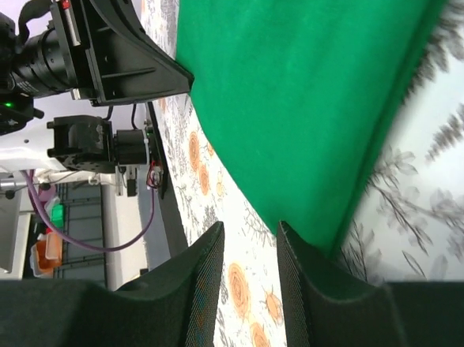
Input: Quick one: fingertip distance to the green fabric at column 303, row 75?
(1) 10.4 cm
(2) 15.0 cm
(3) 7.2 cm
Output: (3)
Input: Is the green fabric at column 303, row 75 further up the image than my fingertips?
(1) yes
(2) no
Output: (1)
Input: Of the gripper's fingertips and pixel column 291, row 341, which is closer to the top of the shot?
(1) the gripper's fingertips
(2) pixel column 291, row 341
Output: (1)
